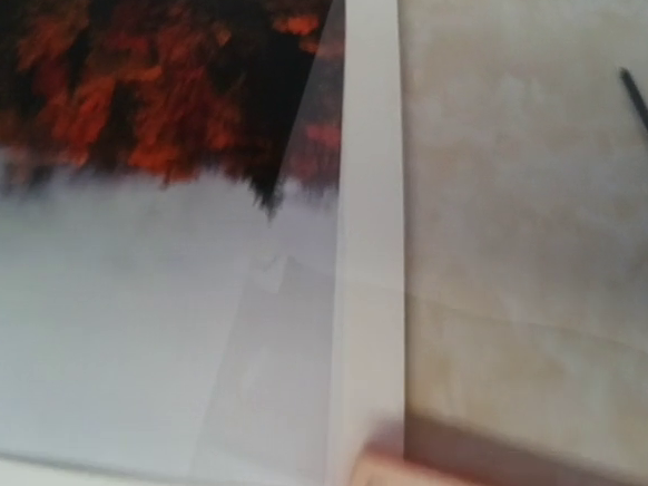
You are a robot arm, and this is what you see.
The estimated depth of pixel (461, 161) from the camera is 0.249 m.
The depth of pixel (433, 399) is 0.228 m.
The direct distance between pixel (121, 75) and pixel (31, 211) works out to 0.087 m.
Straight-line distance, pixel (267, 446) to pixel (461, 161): 0.150 m.
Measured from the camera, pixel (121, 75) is 0.287 m away.
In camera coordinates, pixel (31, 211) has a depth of 0.278 m.
